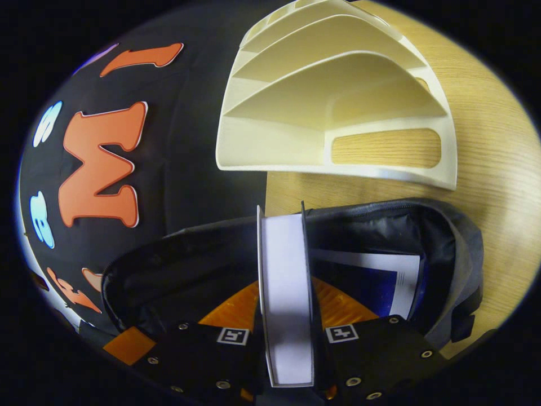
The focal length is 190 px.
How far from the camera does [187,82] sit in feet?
1.19

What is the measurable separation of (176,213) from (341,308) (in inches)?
17.73

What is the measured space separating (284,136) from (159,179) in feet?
1.13

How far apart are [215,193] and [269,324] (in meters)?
0.42

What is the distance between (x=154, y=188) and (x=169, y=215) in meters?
0.09

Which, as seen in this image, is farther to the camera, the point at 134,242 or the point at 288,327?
the point at 134,242

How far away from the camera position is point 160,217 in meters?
0.41

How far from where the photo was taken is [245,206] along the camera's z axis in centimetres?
51.5

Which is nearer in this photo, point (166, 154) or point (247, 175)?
point (166, 154)

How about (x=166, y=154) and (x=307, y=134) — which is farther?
(x=166, y=154)

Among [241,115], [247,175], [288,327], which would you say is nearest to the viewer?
[288,327]

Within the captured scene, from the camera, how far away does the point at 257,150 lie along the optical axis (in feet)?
0.70

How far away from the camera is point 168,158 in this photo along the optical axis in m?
0.39

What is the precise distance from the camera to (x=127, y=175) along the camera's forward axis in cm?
35.0

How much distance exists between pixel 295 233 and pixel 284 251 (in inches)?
0.64

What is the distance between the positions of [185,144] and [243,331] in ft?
1.53

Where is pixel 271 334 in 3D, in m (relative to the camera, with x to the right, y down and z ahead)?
(-0.001, 0.097, 0.090)

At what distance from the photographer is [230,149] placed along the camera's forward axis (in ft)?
0.66

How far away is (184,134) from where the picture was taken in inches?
15.79

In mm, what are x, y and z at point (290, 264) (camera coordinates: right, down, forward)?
(13, 47, 115)

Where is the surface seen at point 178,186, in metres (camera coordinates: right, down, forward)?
(-0.236, -0.049, 0.421)

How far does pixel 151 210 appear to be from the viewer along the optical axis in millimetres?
396

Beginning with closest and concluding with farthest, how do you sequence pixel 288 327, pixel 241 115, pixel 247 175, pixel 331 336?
pixel 331 336
pixel 288 327
pixel 241 115
pixel 247 175
